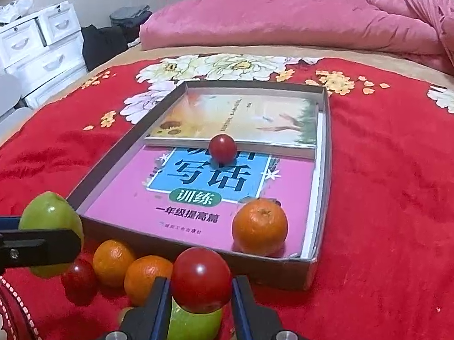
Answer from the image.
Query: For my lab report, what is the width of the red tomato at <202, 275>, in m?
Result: 0.024
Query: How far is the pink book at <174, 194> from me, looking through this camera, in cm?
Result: 27.4
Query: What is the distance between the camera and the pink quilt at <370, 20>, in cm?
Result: 50.3
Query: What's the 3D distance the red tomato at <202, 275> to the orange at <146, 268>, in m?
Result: 0.095
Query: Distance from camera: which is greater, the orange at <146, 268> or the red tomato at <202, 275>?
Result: orange
